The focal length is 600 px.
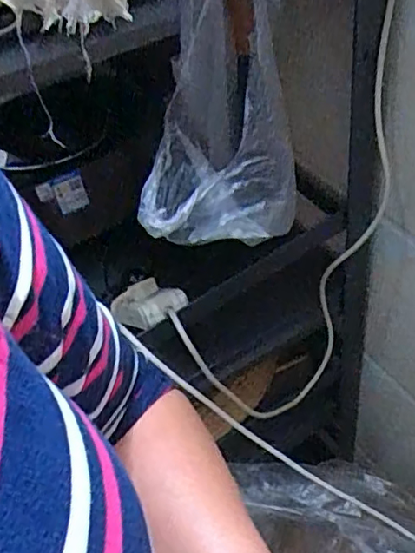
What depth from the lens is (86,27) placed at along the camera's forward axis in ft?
1.418

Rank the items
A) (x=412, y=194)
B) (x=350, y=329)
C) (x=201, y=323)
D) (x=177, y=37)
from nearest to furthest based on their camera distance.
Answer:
1. (x=177, y=37)
2. (x=412, y=194)
3. (x=201, y=323)
4. (x=350, y=329)

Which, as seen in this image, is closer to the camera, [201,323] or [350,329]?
[201,323]

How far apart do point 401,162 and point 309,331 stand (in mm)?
296

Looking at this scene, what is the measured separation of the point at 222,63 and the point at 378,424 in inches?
28.78

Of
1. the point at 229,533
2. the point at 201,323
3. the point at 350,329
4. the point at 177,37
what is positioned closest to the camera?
the point at 229,533

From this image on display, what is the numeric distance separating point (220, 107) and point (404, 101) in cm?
20.9

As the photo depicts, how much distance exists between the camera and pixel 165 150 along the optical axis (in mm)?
510

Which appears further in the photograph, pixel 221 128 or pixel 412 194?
pixel 412 194

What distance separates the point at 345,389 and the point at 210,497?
755 millimetres

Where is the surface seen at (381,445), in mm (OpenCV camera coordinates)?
(303, 295, 1026)

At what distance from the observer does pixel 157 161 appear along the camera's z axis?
508mm

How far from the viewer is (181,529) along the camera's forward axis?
0.296m

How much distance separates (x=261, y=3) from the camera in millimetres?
477

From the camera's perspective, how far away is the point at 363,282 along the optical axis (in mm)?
868

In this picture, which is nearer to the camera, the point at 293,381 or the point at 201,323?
the point at 201,323

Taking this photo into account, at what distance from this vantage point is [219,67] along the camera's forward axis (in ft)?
1.635

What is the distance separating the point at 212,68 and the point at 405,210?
1.080 feet

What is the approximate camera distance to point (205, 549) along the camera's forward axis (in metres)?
0.288

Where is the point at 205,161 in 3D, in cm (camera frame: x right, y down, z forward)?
(-0.2, -10.4, 54.3)

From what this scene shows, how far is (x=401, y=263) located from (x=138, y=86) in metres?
0.449

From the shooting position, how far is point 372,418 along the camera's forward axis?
101.9 cm

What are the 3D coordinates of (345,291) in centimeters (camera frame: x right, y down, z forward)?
(20.1, 2.2, 86.3)
